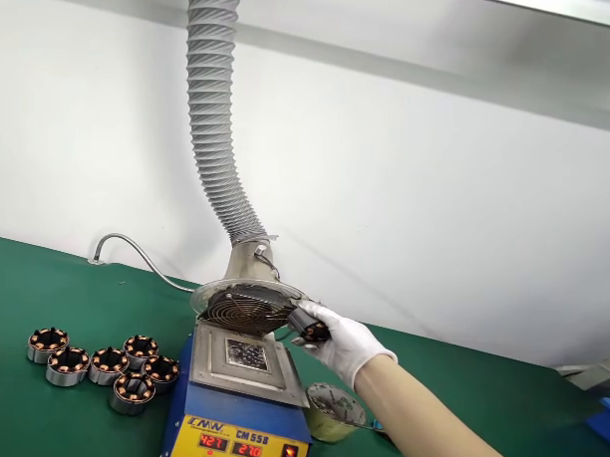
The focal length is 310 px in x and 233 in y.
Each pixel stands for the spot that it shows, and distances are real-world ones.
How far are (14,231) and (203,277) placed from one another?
52.2cm

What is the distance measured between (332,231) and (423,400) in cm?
51.8

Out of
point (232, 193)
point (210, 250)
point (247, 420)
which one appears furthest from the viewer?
point (210, 250)

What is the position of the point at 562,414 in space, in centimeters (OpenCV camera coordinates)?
(55.3, 57.8, 94.3)

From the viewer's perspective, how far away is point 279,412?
336mm

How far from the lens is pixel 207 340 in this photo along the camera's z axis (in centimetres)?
39.3

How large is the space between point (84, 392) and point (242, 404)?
21.6 centimetres

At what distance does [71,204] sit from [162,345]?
0.49 metres

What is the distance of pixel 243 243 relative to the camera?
56.9 cm

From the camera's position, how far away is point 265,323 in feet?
1.55

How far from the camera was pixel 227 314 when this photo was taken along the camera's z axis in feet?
1.44

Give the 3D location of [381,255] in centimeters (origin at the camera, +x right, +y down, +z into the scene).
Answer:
(15.6, 8.7, 83.0)

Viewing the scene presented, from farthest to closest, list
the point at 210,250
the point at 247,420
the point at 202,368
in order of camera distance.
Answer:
the point at 210,250, the point at 202,368, the point at 247,420

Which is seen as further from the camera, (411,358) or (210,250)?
(411,358)

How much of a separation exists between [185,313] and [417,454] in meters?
0.43

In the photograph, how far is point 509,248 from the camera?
34.93 inches

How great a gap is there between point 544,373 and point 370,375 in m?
1.00

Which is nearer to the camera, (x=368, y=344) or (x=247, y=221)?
(x=368, y=344)

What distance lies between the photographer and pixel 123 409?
0.982ft

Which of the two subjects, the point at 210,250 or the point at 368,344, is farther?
the point at 210,250

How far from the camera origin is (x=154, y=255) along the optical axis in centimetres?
71.1

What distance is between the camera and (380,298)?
887 millimetres

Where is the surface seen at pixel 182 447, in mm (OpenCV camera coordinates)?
(-107, 290, 259)
